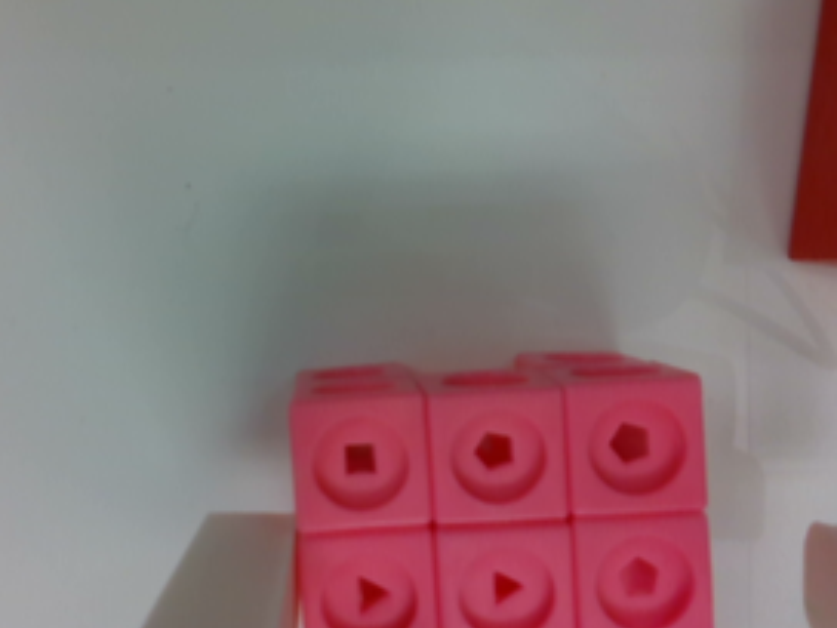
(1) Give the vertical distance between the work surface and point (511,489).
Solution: 3.6 centimeters.
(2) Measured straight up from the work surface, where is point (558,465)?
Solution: 3.7 centimeters.
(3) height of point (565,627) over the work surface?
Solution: 3.7 centimeters.
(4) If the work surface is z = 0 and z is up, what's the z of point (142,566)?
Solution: 0.0 centimeters.
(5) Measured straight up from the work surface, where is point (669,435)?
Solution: 3.6 centimeters.
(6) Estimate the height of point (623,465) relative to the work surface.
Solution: 3.5 centimeters.
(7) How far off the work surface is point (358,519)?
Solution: 3.8 centimeters.
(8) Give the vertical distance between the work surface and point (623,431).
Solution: 3.3 centimeters.
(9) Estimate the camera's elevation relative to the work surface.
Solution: 17.0 centimeters.
